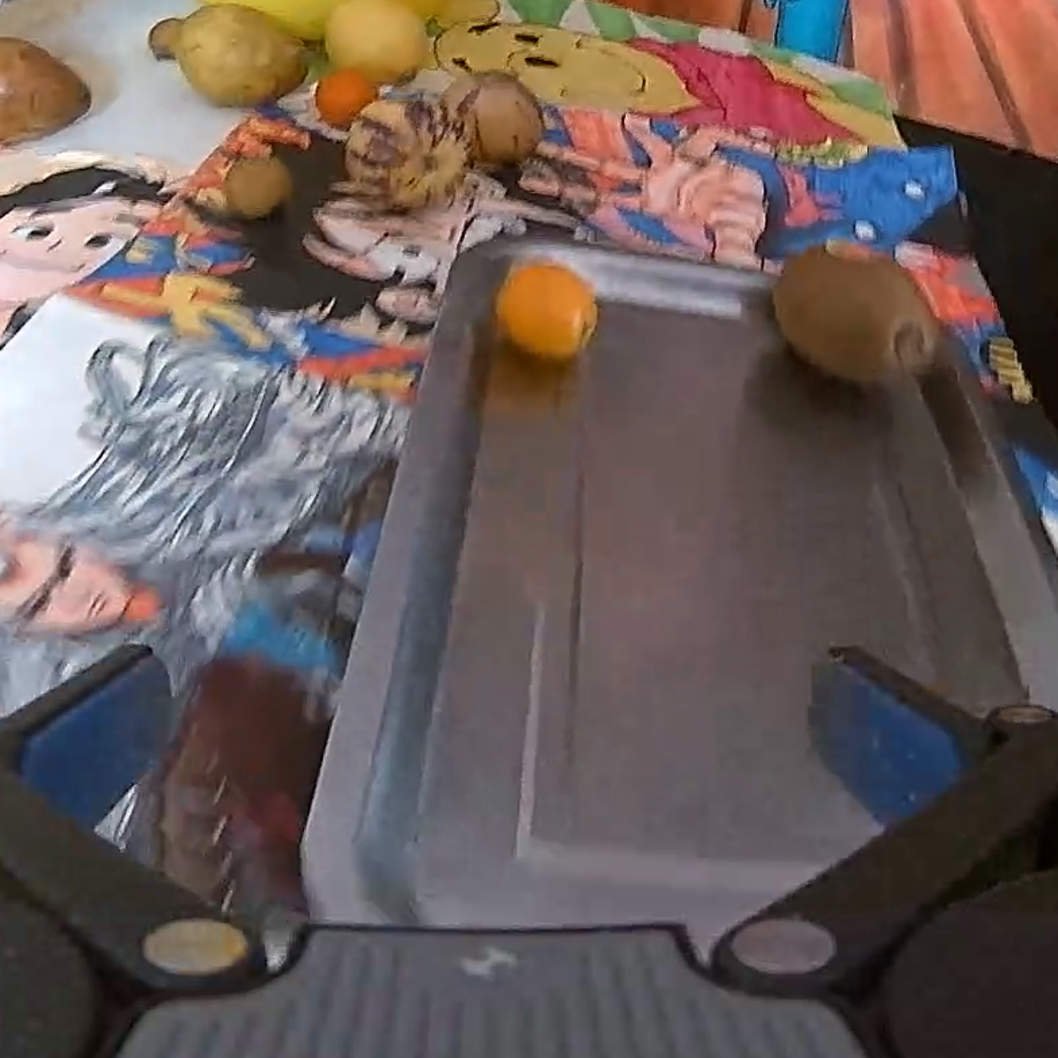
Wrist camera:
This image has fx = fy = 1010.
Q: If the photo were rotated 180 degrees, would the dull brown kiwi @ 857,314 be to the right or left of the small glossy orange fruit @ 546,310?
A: Left
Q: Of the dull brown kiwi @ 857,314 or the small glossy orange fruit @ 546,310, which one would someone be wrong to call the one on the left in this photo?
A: The dull brown kiwi
